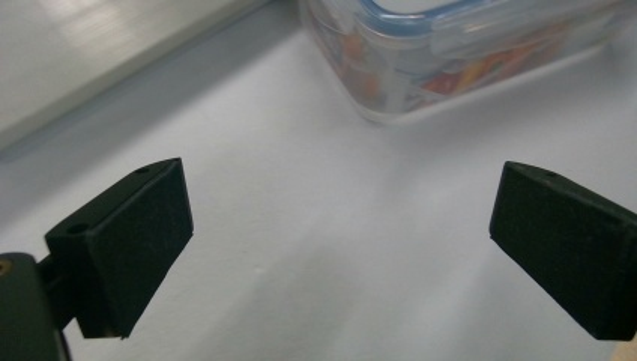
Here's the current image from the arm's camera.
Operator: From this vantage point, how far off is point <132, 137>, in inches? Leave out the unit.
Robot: 7.1
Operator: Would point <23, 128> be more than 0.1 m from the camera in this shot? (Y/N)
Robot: Y
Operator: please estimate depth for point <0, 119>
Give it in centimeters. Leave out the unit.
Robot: 17.0
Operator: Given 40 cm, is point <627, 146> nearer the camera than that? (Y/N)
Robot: Y
